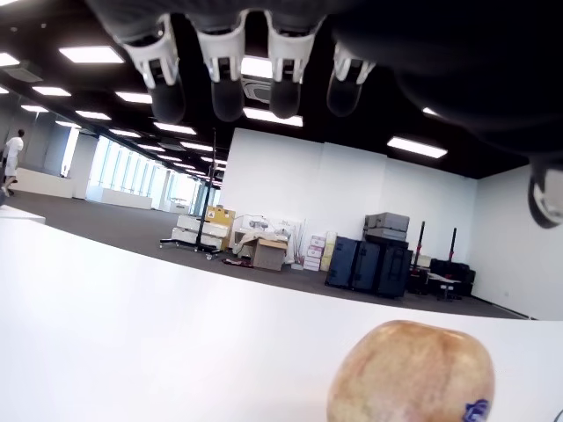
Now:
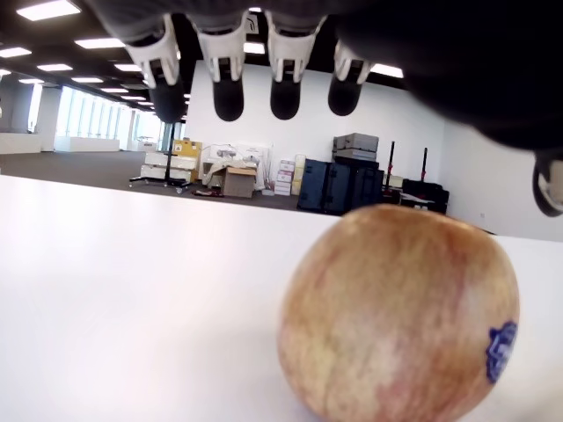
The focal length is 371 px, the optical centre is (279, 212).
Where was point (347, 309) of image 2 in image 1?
[377, 389]
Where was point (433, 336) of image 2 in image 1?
[428, 407]
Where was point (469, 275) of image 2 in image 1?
[455, 371]
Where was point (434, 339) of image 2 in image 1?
[428, 409]
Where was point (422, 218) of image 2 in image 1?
[429, 332]
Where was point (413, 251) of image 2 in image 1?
[421, 355]
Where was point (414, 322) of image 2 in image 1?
[417, 398]
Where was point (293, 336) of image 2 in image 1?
[339, 404]
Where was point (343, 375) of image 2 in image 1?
out of view
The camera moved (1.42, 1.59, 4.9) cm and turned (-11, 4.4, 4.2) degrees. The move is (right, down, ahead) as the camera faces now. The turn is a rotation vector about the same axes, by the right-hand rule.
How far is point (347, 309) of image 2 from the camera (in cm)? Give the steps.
In image 1: (377, 389)
Lens distortion: too large to triangulate
Estimated depth ≈ 8.1 cm
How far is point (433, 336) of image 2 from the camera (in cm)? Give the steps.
In image 1: (428, 407)
Lens distortion: too large to triangulate
Estimated depth ≈ 7.2 cm
